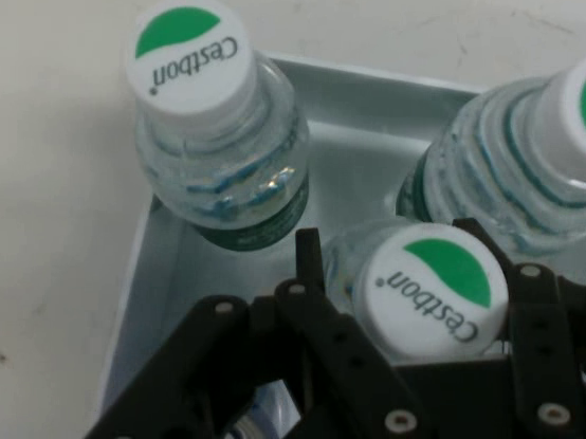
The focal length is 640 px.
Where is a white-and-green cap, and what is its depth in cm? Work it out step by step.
Location: (429, 291)
Opposite edges: (353, 293), (506, 287)
Apparent span = √((506 − 353)² + (293 − 287)²) = 153 px
Actual span ≈ 3.5 cm
Distance = focal length × actual span ÷ apparent span = 640 × 3.5 ÷ 153 = 14.6 cm
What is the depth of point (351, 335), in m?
0.12
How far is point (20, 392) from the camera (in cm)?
32.2
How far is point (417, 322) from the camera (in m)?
0.14
